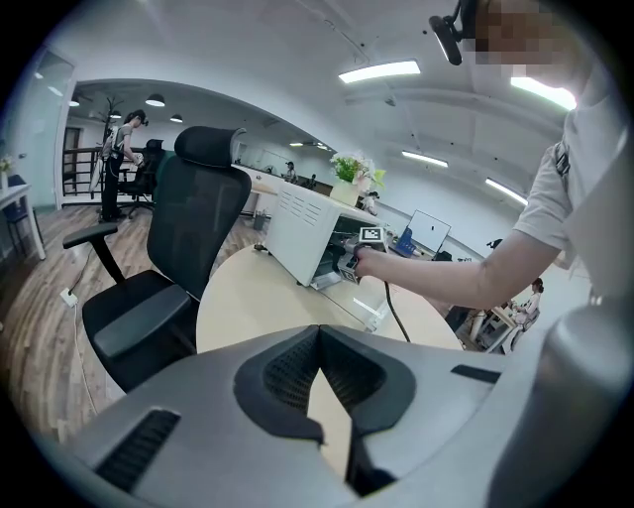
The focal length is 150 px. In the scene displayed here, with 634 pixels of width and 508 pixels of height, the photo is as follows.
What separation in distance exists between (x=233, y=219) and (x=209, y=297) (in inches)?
10.24

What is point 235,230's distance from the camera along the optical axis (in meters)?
2.285

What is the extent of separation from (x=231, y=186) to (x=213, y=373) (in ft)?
1.773

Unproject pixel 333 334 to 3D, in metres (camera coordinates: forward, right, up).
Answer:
(0.089, 0.010, -0.052)

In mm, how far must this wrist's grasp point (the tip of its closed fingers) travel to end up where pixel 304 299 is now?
325

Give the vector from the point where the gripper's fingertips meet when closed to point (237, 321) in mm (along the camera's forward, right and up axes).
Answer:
(168, -178, -89)

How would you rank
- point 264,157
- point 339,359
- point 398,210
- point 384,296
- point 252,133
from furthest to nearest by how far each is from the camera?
point 398,210 → point 264,157 → point 252,133 → point 384,296 → point 339,359

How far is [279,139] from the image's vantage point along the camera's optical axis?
11.915ft

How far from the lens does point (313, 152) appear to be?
441.2 centimetres

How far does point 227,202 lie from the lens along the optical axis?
1.441 feet

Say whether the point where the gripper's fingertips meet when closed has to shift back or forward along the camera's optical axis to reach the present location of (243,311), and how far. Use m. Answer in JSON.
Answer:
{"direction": "forward", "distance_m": 0.197}

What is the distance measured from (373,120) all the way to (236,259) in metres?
4.783

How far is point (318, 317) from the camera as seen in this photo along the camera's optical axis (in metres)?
0.379

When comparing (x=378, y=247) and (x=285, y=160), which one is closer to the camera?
(x=378, y=247)

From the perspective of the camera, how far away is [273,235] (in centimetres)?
51.5

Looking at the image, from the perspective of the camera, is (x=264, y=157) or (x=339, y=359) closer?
(x=339, y=359)

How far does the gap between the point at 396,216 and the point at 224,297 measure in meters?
5.269

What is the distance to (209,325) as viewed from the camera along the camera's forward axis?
0.240m

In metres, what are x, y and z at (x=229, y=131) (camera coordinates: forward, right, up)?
(0.368, -0.293, 0.409)

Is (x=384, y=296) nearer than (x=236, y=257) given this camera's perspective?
No

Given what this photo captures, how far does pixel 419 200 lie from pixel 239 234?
4.954 meters

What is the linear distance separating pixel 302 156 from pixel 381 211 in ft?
10.715

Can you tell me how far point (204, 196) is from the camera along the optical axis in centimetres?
43.8

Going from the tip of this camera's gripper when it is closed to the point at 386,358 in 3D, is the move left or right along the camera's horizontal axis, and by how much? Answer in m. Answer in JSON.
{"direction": "right", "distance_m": 0.025}

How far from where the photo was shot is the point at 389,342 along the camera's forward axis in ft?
0.244

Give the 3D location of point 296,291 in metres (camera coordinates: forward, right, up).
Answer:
(0.441, -0.063, -0.111)

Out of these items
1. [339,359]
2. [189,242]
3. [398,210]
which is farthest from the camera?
[398,210]
